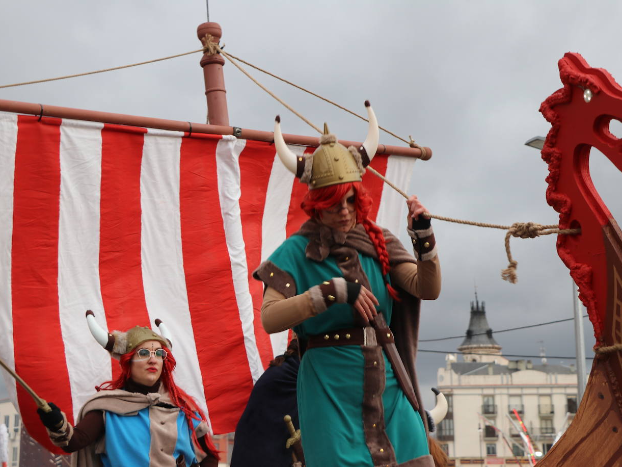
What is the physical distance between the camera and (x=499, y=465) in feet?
204

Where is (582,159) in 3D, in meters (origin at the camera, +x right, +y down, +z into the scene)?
(1.06, -0.29, 3.27)

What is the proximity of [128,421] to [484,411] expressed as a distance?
6962 cm

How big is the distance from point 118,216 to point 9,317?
3.36 ft

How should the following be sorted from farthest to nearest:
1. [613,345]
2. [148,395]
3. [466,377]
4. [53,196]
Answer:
[466,377] → [53,196] → [148,395] → [613,345]

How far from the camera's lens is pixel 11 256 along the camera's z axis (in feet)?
18.6

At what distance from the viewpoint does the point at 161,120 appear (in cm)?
648

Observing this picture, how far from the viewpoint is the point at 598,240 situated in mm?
3091

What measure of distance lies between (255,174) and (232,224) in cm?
55

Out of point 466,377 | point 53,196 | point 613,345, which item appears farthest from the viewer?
point 466,377

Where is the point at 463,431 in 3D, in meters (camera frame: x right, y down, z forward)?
(12.52, 16.21, 69.09)

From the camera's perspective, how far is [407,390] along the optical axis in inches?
130

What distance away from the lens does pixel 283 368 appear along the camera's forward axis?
4.91 m

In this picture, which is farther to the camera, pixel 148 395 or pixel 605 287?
pixel 148 395

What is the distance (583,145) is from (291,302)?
50.0 inches

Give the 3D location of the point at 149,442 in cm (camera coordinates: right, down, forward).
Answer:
(-87, 112, 457)

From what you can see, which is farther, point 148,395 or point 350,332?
point 148,395

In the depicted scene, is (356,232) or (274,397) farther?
(274,397)

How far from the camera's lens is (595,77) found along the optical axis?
3.08 meters

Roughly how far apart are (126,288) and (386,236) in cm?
290

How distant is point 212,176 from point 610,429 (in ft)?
13.4

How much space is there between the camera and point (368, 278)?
3329mm

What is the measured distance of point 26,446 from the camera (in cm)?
670
